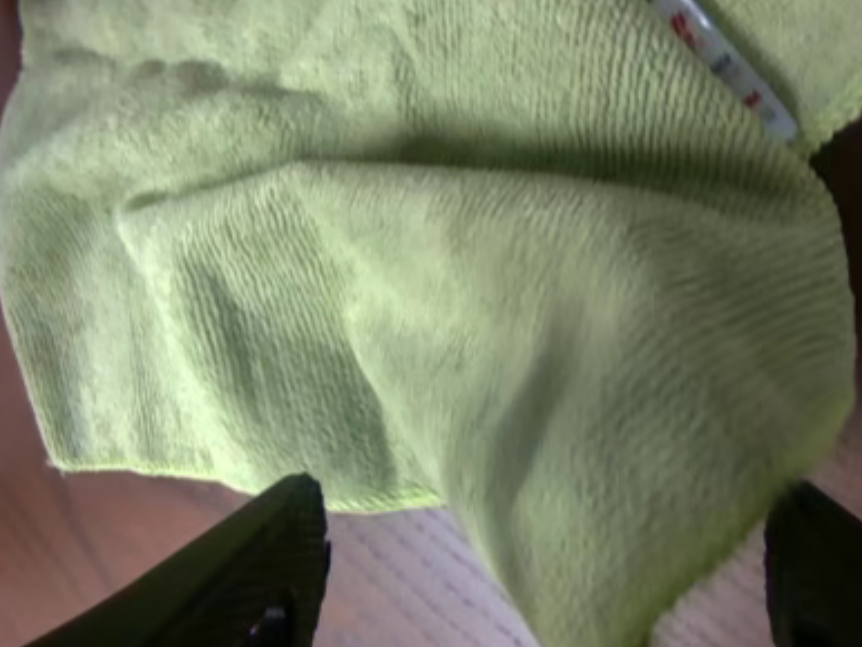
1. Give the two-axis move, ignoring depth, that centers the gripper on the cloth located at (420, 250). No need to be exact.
left by 1 in, up by 1 in
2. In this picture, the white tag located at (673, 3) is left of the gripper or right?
right
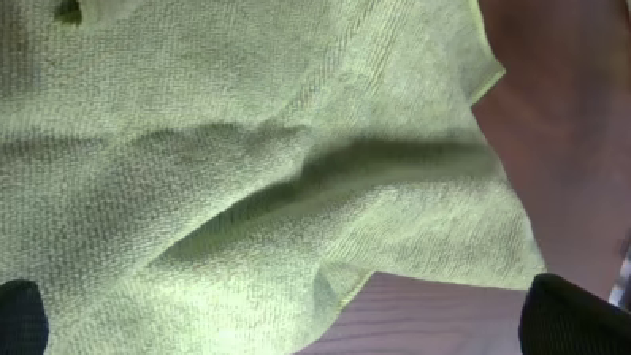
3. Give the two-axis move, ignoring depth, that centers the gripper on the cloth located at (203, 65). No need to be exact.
left by 1 in, up by 0 in
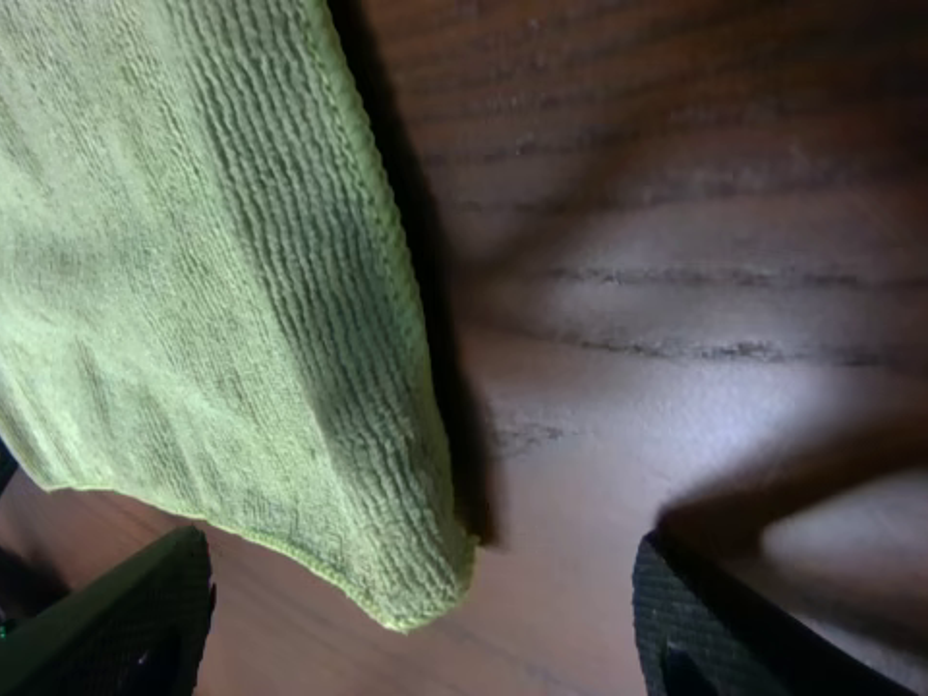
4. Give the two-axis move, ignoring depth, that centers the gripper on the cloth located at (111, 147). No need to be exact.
left by 3 in, up by 2 in
